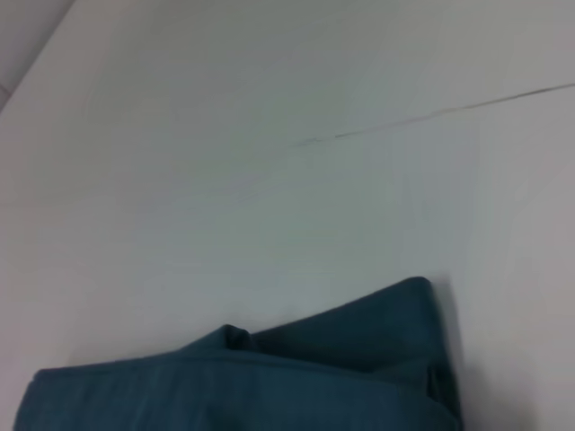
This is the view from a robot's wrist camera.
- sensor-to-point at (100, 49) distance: 71.5 cm
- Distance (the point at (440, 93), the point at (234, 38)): 26.3 cm
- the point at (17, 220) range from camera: 54.7 cm
